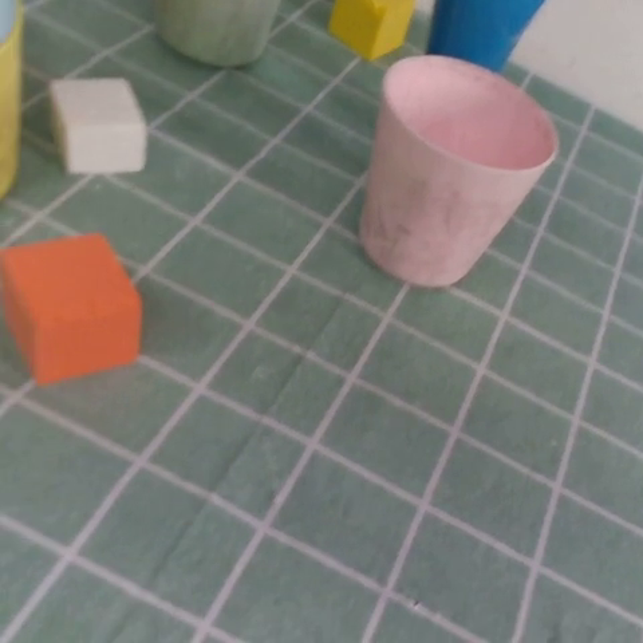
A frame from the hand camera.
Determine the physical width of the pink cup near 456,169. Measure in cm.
~7.1cm
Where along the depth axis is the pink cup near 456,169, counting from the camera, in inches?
~12.6in
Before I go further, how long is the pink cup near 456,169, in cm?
~10.2cm
